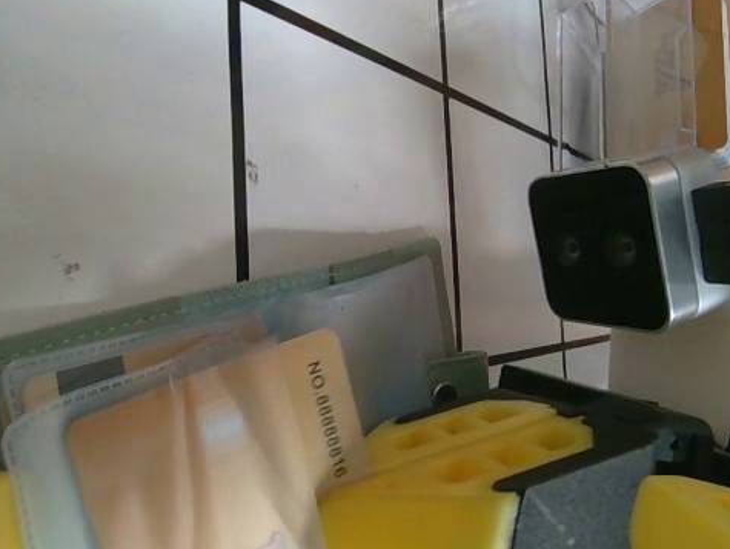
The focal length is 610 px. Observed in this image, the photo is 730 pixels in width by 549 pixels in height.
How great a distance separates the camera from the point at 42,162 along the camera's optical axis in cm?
10.6

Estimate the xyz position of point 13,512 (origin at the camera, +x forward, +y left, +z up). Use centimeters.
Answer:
(8.4, 5.1, -3.5)

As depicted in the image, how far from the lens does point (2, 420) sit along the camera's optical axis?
96 millimetres

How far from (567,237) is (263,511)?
0.10 metres

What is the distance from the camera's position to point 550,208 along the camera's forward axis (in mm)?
164

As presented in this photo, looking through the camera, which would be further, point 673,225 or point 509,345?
point 509,345

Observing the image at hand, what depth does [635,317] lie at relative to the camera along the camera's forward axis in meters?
0.15

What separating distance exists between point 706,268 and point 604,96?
0.21 metres

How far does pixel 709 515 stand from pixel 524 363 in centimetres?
18.5

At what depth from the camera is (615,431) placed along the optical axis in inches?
5.20

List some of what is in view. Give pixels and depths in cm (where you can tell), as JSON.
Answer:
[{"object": "clear plastic stand", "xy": [629, 63]}, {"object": "gold-brown credit card", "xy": [321, 394], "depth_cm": 12.9}]

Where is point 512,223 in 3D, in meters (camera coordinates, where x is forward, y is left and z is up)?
(0.261, -0.062, 0.021)

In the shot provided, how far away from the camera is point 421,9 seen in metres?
0.22

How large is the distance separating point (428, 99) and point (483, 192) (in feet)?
0.15

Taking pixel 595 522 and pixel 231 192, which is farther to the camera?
pixel 231 192

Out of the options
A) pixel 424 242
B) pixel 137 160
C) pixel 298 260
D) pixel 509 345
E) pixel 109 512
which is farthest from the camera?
pixel 509 345

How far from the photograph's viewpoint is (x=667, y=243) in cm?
13.8

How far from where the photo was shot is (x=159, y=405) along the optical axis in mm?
109
